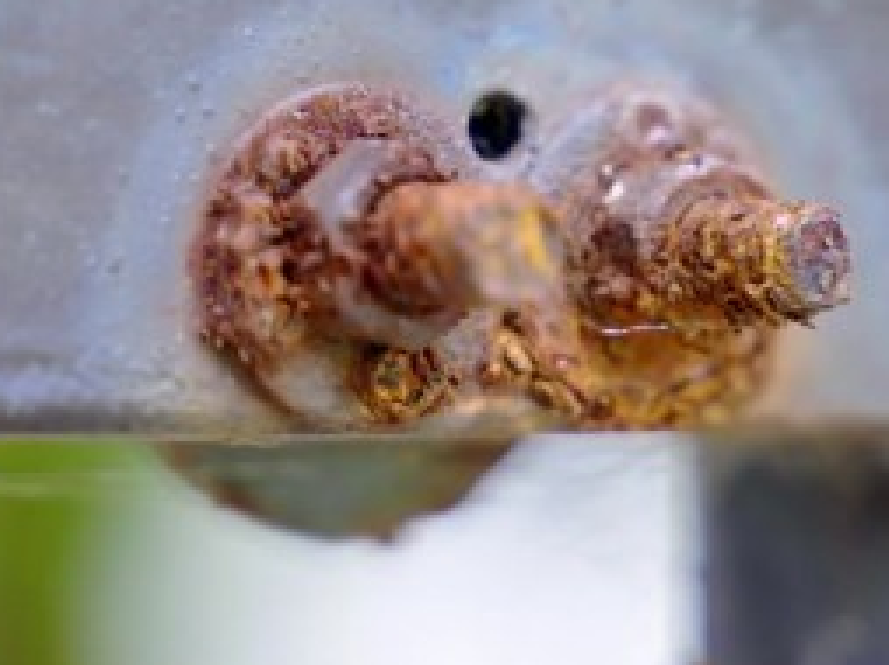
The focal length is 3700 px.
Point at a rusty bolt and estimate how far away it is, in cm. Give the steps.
Pixel: (358, 257)
Edges: (197, 292), (551, 218)
Apparent size = √((551 − 197)² + (292 − 218)²) = 362 px
Physical size ≈ 2.3 cm
Distance = focal length × physical size / apparent size = 3700 × 2.3 / 362 = 23.5 cm
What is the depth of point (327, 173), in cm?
23.7
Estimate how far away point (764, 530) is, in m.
0.290
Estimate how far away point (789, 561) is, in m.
0.288
